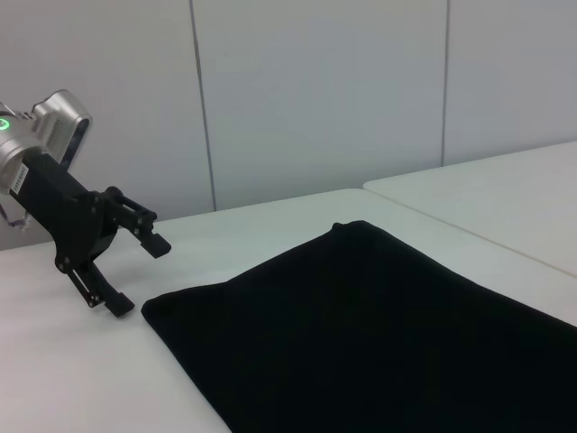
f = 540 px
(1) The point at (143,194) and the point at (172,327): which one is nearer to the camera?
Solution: point at (172,327)
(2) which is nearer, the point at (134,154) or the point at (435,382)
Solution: point at (435,382)
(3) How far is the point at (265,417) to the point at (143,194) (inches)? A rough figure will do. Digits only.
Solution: 20
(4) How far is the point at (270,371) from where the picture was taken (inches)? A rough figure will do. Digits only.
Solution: 15
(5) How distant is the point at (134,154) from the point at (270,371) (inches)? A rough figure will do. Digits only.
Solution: 19
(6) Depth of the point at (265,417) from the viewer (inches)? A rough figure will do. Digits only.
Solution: 13
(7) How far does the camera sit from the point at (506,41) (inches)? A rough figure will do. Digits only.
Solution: 36
